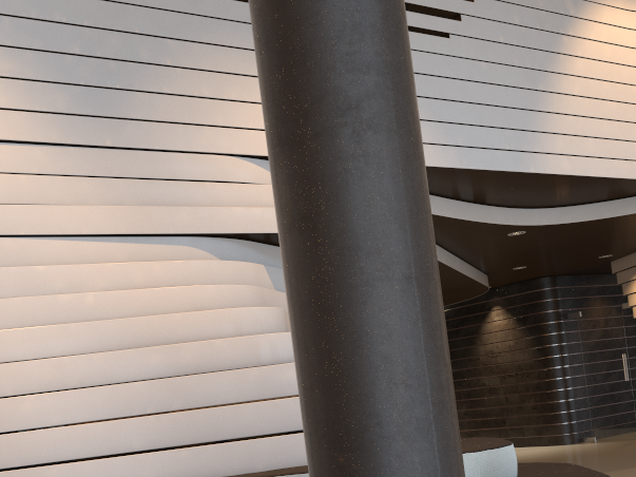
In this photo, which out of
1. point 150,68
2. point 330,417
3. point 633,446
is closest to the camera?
point 330,417

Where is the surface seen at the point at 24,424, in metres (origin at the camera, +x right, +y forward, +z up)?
(-1.48, 4.61, -0.93)

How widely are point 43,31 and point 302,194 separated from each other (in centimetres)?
397

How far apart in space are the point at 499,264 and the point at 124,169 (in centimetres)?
768

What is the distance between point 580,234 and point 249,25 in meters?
5.59

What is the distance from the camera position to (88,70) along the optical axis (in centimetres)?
577

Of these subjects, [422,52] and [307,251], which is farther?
[422,52]

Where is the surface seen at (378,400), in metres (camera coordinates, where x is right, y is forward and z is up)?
(0.13, 2.05, -0.36)

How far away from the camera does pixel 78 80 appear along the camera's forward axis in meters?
5.72

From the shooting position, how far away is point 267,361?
4.98 meters

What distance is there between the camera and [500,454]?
4.14 metres

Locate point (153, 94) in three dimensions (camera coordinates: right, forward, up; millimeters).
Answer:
(-1016, 6000, 872)

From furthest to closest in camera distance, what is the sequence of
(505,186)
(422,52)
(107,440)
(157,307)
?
(505,186)
(422,52)
(157,307)
(107,440)

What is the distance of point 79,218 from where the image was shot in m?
5.48

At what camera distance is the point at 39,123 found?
5.52 m

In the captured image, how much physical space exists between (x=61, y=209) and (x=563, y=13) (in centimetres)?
516

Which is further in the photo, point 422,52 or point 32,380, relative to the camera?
point 422,52

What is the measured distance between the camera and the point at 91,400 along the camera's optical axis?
466 centimetres

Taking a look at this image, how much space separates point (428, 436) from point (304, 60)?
0.89m

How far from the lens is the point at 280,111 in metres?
2.23

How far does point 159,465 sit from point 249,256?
2081 mm

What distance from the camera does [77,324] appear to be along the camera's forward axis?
16.3 feet

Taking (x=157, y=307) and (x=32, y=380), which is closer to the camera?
(x=32, y=380)
